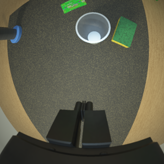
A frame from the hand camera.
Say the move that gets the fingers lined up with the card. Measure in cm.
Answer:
About 5.7 cm left and 26.6 cm up.
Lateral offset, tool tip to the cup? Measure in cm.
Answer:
1.4 cm right, roughly.
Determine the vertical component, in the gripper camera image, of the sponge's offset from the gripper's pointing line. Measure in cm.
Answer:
The sponge is 14.5 cm up.
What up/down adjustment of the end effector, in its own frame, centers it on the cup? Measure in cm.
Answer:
Move 15.0 cm up.
